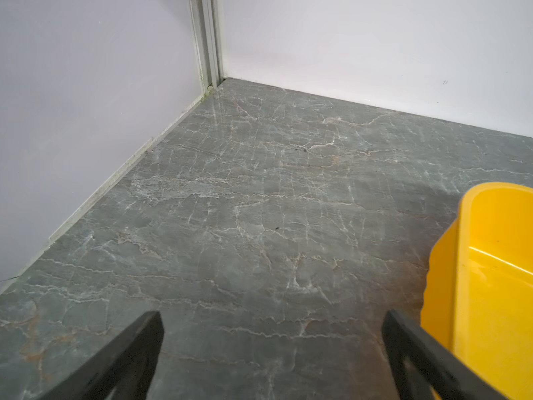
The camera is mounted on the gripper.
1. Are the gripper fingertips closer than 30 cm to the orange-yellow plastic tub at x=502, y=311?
yes
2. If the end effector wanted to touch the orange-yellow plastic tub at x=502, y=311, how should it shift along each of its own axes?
right by 17.9 cm, then down by 6.1 cm, then forward by 5.1 cm
